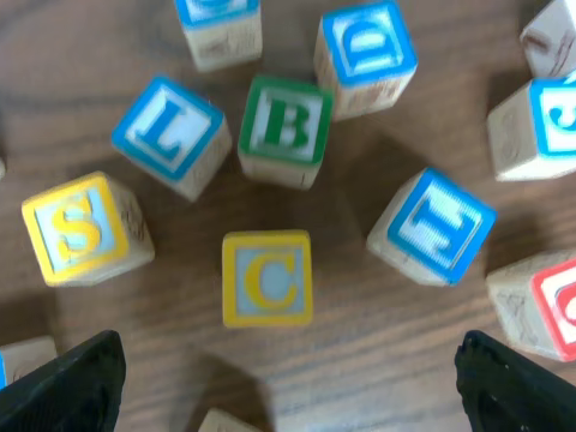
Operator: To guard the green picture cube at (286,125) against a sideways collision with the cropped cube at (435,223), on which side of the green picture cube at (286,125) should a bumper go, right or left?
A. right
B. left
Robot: A
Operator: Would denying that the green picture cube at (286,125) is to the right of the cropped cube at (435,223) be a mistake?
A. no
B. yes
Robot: A
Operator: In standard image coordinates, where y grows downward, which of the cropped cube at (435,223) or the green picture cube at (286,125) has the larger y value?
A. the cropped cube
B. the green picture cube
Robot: A
